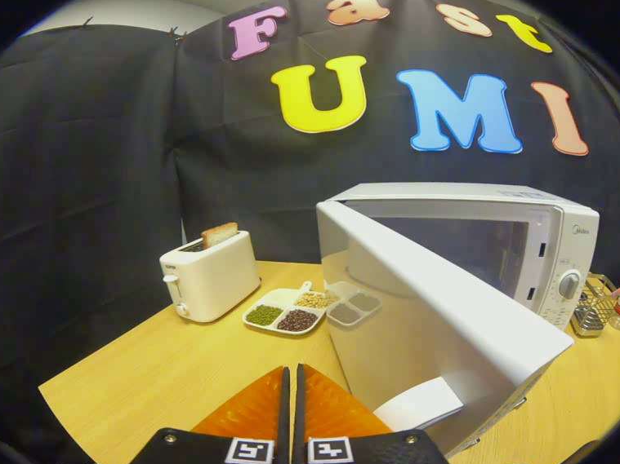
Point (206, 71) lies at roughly 31 in from the camera.
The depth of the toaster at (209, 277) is 19 in.
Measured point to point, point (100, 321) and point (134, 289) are 7 in apart.
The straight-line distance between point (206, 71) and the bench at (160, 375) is 43 in.
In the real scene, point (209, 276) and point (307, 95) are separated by 26 in, point to point.
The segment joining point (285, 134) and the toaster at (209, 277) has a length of 22 in.
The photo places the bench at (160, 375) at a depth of 12 in.
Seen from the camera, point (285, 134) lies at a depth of 31 in.
